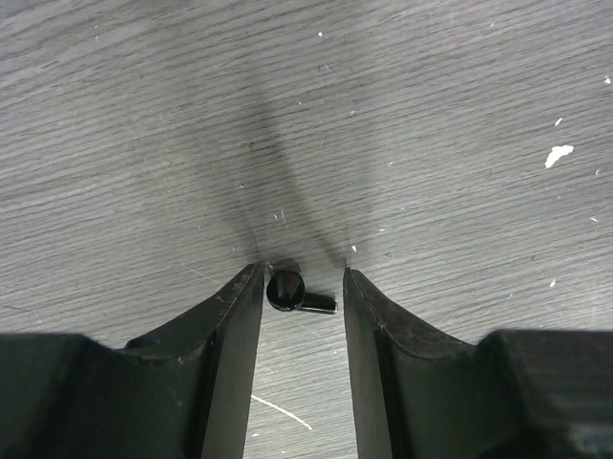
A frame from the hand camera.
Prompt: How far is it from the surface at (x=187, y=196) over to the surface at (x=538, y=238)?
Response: 14.2 cm

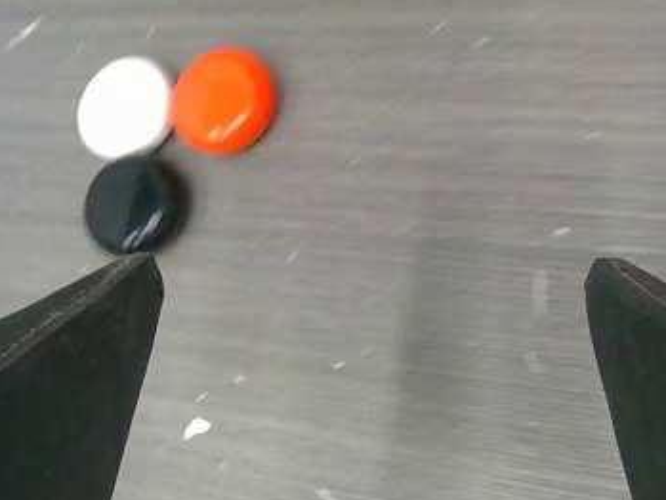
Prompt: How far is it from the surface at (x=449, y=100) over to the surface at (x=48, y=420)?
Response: 24.1 cm

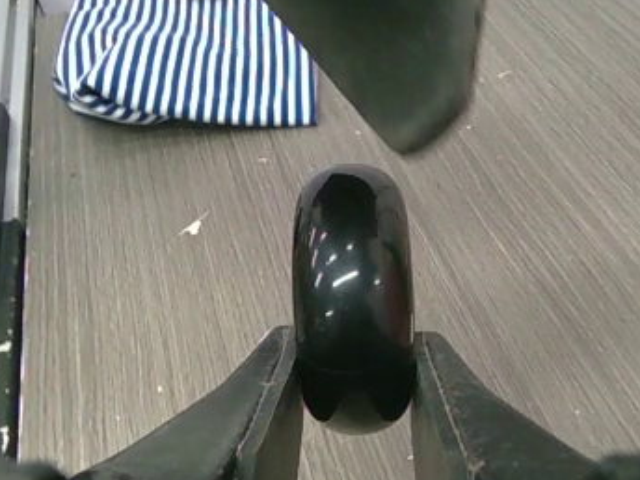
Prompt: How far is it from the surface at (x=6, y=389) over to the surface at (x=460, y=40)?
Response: 33.6 cm

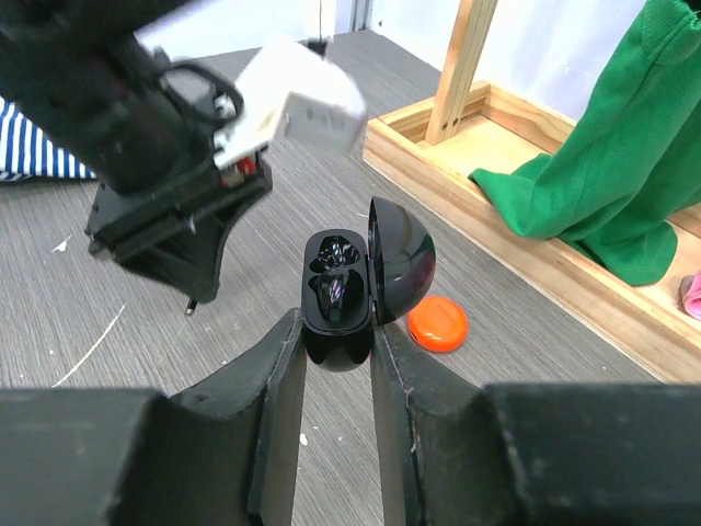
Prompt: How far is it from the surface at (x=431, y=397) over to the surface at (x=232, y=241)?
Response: 36.1 cm

